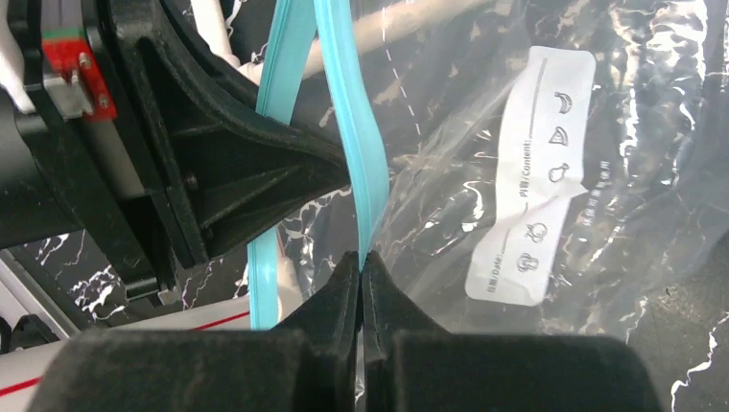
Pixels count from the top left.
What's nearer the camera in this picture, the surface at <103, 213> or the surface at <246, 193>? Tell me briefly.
That would be the surface at <103, 213>.
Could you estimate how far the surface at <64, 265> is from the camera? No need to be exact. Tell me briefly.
The surface at <64, 265> sits about 17 in away.
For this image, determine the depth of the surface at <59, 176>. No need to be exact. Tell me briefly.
Estimated at 4 in.
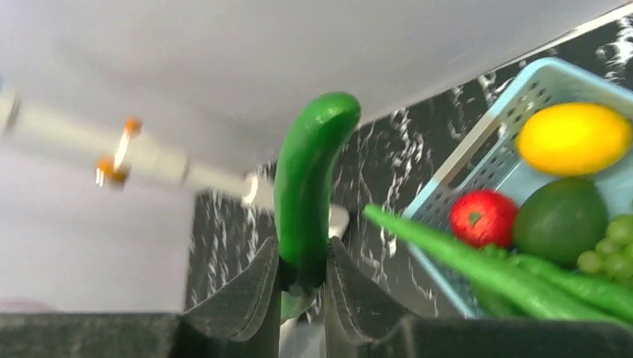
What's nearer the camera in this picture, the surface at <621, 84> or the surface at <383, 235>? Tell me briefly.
That would be the surface at <621, 84>.
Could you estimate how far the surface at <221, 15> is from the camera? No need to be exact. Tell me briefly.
The surface at <221, 15> sits about 17 in away.
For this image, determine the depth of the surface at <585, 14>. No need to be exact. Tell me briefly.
Estimated at 16 in.
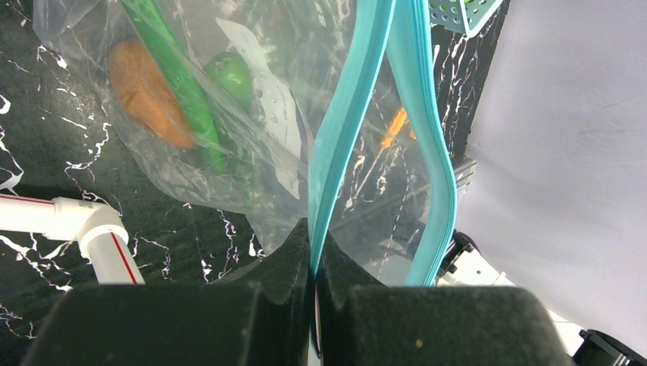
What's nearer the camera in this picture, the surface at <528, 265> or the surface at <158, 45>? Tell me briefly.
That would be the surface at <158, 45>.
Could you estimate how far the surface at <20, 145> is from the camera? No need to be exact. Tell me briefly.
The surface at <20, 145> sits about 9 in away.
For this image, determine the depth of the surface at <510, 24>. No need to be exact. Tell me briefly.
Estimated at 24 in.
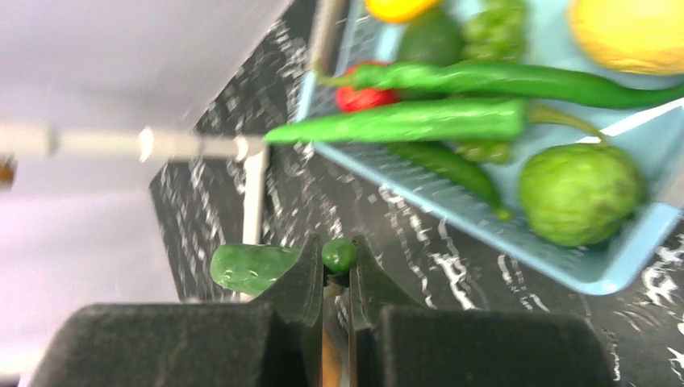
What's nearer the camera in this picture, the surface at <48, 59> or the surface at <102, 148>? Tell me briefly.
That would be the surface at <102, 148>.
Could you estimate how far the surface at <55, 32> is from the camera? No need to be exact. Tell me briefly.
The surface at <55, 32> sits about 16 in away.
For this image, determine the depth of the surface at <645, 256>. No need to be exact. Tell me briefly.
Estimated at 7 in.
